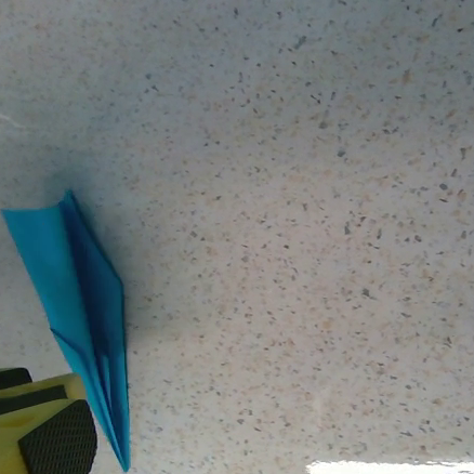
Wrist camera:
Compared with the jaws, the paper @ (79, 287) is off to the left.
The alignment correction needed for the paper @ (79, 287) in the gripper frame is 15.2 centimetres left and 7.8 centimetres down.
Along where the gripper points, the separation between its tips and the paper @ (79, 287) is 19.7 centimetres.
